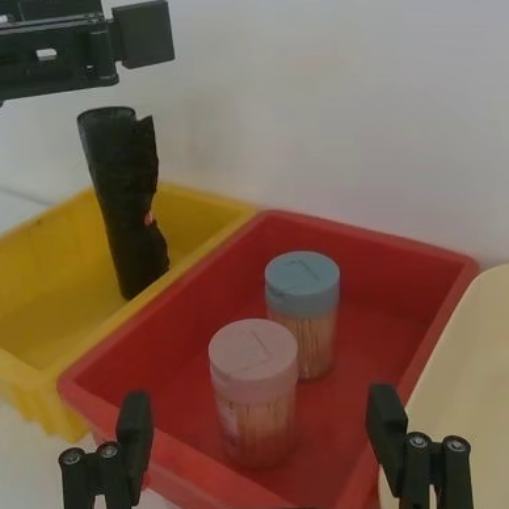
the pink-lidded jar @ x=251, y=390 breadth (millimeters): 47
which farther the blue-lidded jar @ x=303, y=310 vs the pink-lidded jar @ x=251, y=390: blue-lidded jar
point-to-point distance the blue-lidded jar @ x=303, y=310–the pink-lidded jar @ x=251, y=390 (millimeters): 81
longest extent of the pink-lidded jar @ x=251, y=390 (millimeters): 92
